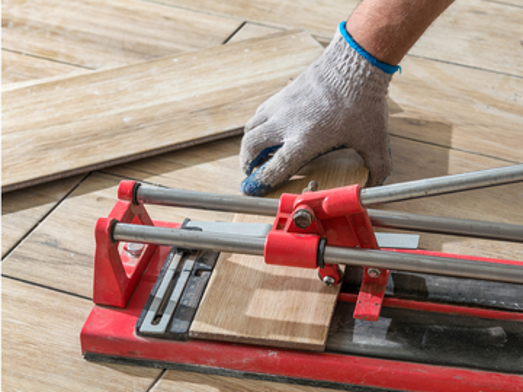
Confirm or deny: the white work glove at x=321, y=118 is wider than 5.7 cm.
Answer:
yes
